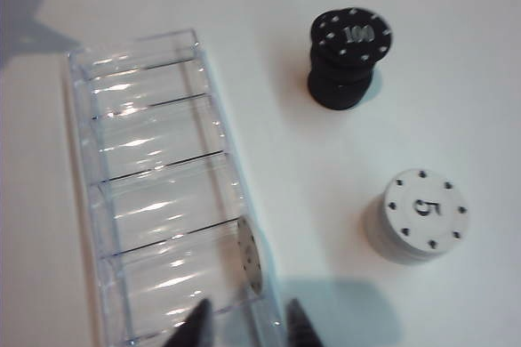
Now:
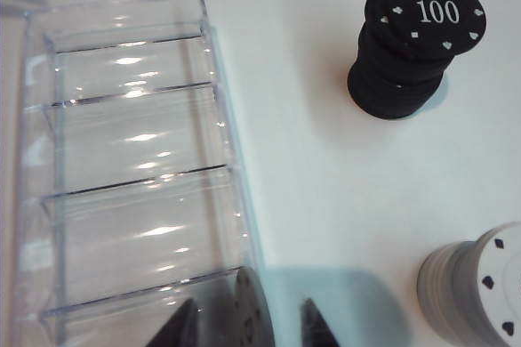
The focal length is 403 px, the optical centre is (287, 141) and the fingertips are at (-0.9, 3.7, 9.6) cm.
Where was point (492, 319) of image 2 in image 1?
[395, 227]
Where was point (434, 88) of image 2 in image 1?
[367, 84]
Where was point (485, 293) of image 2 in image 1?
[390, 212]
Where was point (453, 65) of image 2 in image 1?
[382, 64]
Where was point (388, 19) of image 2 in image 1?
[325, 41]
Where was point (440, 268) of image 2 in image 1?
[374, 206]
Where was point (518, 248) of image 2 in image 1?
[412, 184]
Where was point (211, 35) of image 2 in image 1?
[202, 57]
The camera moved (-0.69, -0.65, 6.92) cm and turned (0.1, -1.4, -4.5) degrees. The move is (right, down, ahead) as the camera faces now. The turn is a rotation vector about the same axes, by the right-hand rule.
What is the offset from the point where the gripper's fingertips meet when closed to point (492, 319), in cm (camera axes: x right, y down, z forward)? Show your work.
Match in image 1: (395, 227)
Lens distortion: small
Without the rotation = (395, 227) rotated by (-0.1, 1.4, 4.5) degrees = (398, 237)
Disparity in x = 398 - 492 = -94 px
Pixels from centre = 398 - 287 = 111 px
Depth = (focal length * move right - pixels from centre * move ahead) / disparity = (403 * (-0.69) - 111 * 6.92) / (-94) = (-278.07 - 768.12) / (-94) = -1046.19 / (-94) = 11.1 cm
Right of the camera = (x - centre x) * depth / focal length = (492 - 287) * 11.1 / 403 = 5.6 cm
Down from the camera = (y - centre y) * depth / focal length = (319 - 141) * 11.1 / 403 = 4.9 cm
From the fingertips = (right, down, depth) - fingertips = (5.6, 4.9, 11.1) - (-0.9, 3.7, 9.6) = (6.5, 1.2, 1.5) cm
Is that point where the fingertips would close? no
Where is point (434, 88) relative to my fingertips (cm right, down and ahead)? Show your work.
Match in image 1: (367, 84)
Lens distortion: small
Without the rotation = (367, 84) rotated by (-0.1, 1.4, 4.5) degrees = (381, 91)
Disparity in x = 381 - 434 = -53 px
Pixels from centre = 381 - 287 = 94 px
Depth = (focal length * move right - pixels from centre * move ahead) / disparity = (403 * (-0.69) - 94 * 6.92) / (-53) = (-278.07 - 650.48) / (-53) = -928.55 / (-53) = 17.5 cm
Right of the camera = (x - centre x) * depth / focal length = (434 - 287) * 17.5 / 403 = 6.4 cm
Down from the camera = (y - centre y) * depth / focal length = (88 - 141) * 17.5 / 403 = -2.3 cm
From the fingertips = (right, down, depth) - fingertips = (6.4, -2.3, 17.5) - (-0.9, 3.7, 9.6) = (7.3, -6.0, 7.9) cm
Is that point where the fingertips would close? no
